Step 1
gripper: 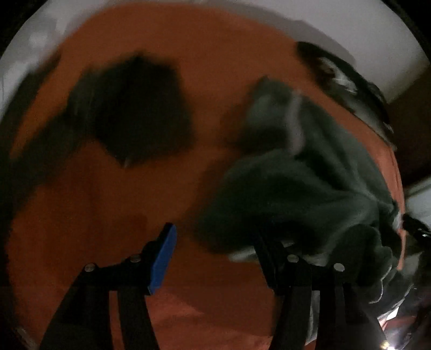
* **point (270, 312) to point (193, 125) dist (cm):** 20.2
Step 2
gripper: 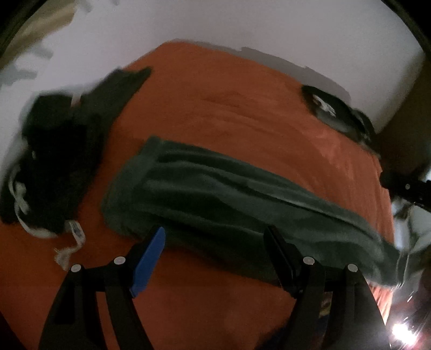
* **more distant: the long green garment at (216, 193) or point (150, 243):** long green garment at (216, 193)
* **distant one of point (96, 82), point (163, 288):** point (96, 82)
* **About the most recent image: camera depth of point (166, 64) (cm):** 63.4
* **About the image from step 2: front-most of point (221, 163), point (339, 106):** point (221, 163)
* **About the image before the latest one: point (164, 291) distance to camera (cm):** 10.7
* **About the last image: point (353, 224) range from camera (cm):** 31.7
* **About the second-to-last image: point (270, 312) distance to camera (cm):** 11.5
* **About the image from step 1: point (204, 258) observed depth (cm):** 12.2
